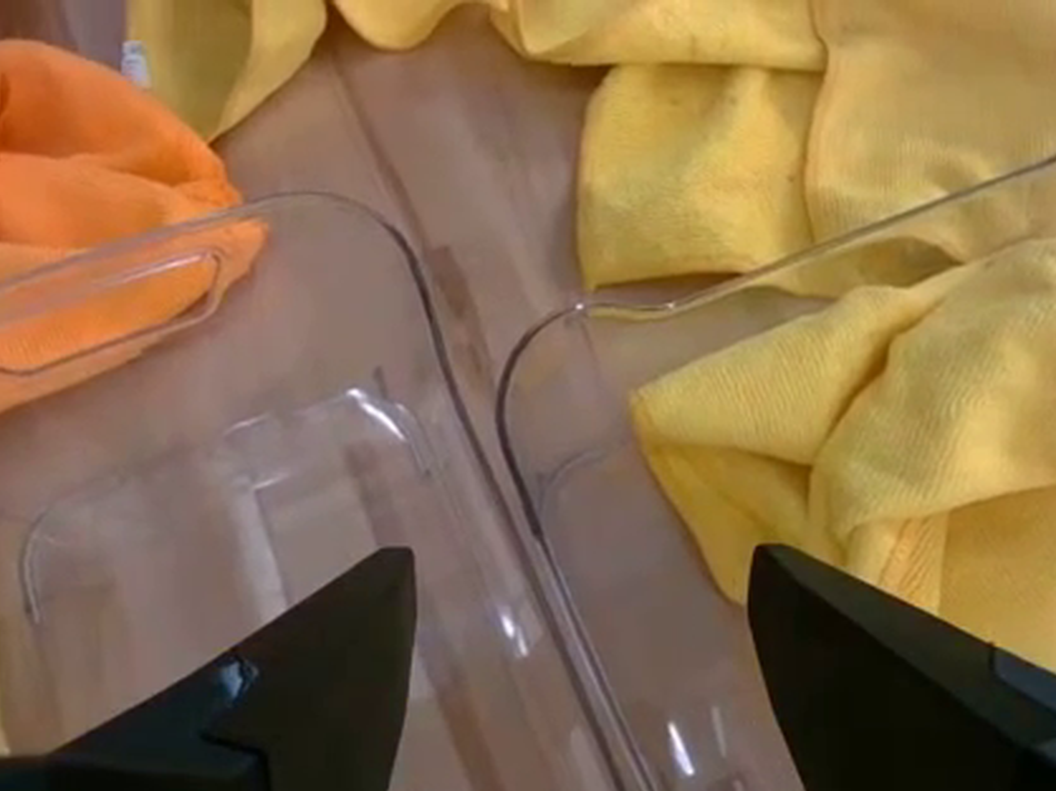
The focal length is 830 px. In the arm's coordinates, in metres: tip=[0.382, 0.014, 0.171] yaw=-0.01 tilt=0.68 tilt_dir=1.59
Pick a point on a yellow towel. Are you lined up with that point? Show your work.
Yellow towel: at (936, 433)
Going straight down, the gripper lands at: (571, 672)
Error right in the picture ≈ 0.103 m
Error up in the picture ≈ 0.062 m
Picture right, in the arm's axes = (cos(yaw), sin(yaw)) = (cos(-0.01), sin(-0.01)) = (1.000, -0.010)
Picture up, in the arm's axes = (-sin(yaw), cos(yaw)) = (0.010, 1.000)
Move = error right * picture right + error up * picture up = 0.103 * (1.000, -0.010) + 0.062 * (0.010, 1.000) = (0.104, 0.061) m
New position = tip + move = (0.382, 0.014) + (0.104, 0.061) = (0.486, 0.075) m
Length of the move = sqrt(0.104^2 + 0.061^2) = 0.121 m
Lined up (within 0.02 m)? 0.121 >= 0.02, so no
